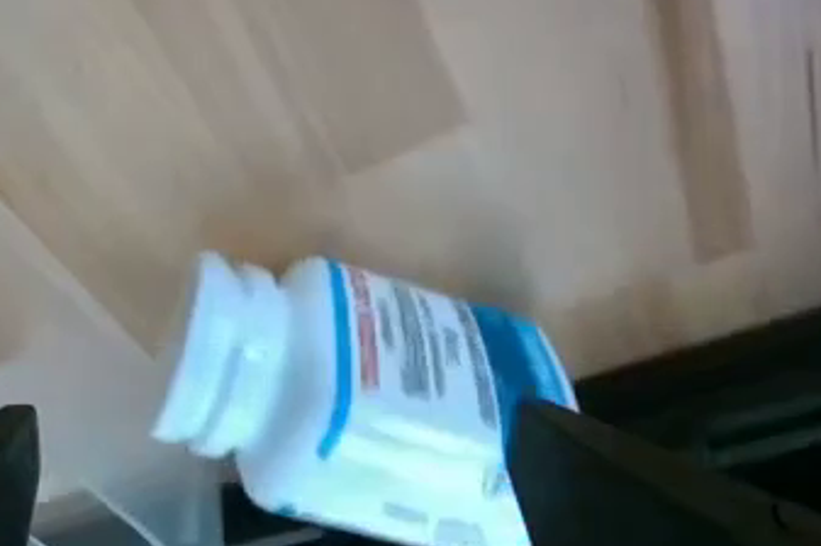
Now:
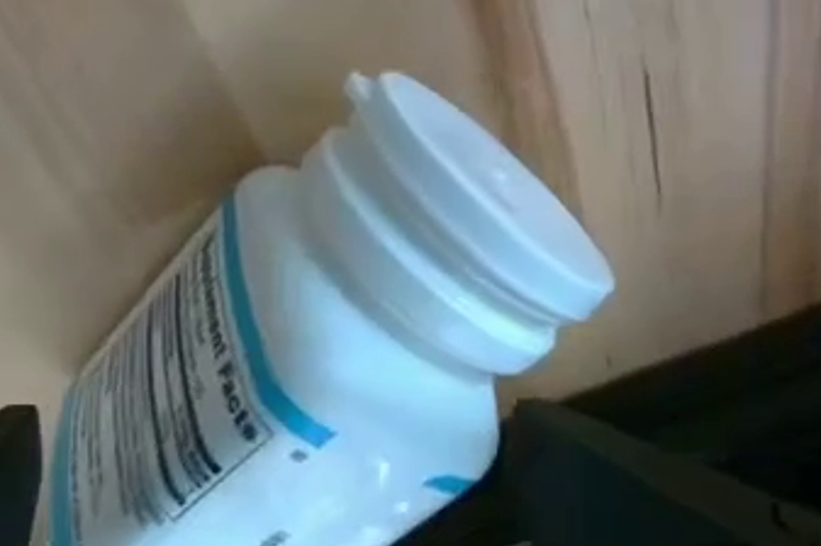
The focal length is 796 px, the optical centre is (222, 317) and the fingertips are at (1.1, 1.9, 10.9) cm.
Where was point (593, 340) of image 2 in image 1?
[744, 280]
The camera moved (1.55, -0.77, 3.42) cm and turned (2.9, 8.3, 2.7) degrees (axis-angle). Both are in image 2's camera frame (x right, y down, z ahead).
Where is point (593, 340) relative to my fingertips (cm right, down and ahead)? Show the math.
Same point in image 1: (744, 280)
Lens distortion: small
Corrected for the turn = (744, 280) rotated by (-2.9, -8.3, -2.7) degrees = (591, 302)
Parallax in y = 302 - 340 = -38 px
Pixels from centre = 302 - 317 = -15 px
Depth = (focal length * move down - pixels from centre * move ahead) / parallax = (796 * (-0.77) - (-15) * 3.42) / (-38) = (-612.92 - (-51.3)) / (-38) = -561.62 / (-38) = 14.8 cm
Right of the camera = (x - centre x) * depth / focal length = (593 - 222) * 14.8 / 796 = 6.9 cm
Down from the camera = (y - centre y) * depth / focal length = (340 - 317) * 14.8 / 796 = 0.4 cm
From the fingertips = (right, down, depth) - fingertips = (6.9, 0.4, 14.8) - (1.1, 1.9, 10.9) = (5.8, -1.5, 3.9) cm
Between the fingers? no
